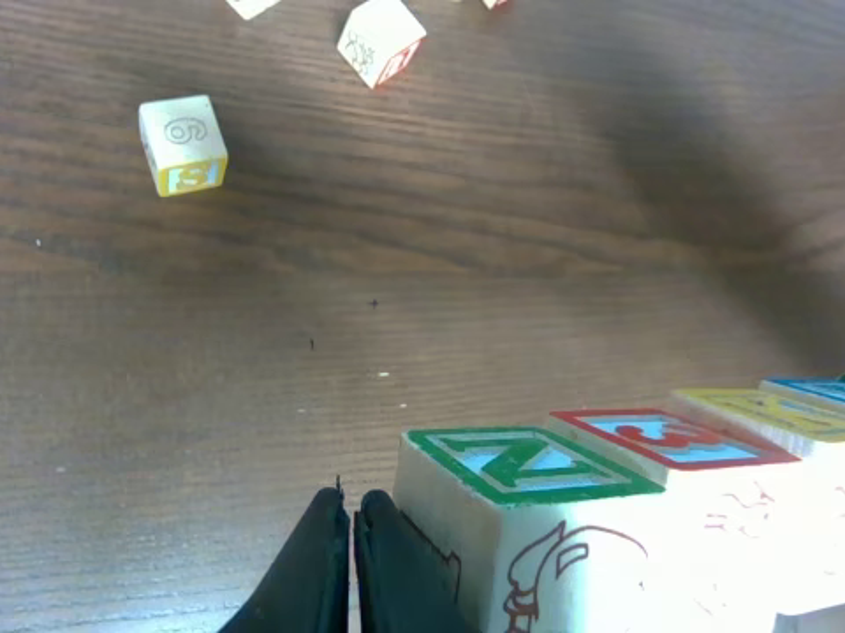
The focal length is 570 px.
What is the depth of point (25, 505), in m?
0.22
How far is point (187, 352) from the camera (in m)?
0.25
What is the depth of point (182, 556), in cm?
23.3
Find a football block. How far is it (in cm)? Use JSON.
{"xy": [530, 509], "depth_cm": 6.7}
